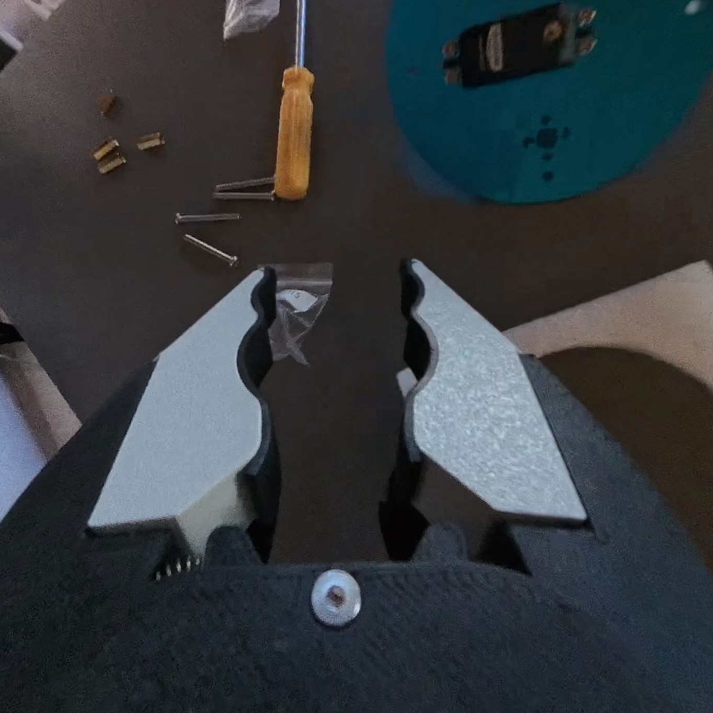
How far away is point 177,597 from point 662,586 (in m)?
0.062

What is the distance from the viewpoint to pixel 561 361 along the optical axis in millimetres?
167

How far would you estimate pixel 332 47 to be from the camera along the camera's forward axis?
208 millimetres

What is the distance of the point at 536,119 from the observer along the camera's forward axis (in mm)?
162

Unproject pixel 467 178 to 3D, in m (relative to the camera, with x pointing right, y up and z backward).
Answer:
(0.048, 0.079, -0.176)

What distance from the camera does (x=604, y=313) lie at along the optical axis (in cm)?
15.9

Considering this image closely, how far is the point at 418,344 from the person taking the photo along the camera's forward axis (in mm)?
105

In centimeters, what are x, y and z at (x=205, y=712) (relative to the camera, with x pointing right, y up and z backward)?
(-1.5, -3.5, -4.6)

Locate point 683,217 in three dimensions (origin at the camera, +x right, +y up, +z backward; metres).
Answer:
(0.127, 0.056, -0.163)

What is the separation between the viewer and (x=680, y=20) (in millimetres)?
141

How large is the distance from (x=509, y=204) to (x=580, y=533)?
0.149m

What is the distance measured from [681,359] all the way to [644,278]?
33 mm

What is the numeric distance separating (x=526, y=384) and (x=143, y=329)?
19.5 cm

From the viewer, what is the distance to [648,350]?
0.159 metres

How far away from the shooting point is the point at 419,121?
0.554 feet

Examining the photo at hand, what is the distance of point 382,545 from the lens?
17.6 centimetres

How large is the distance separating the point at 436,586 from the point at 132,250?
233mm

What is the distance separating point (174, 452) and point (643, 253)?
180 mm
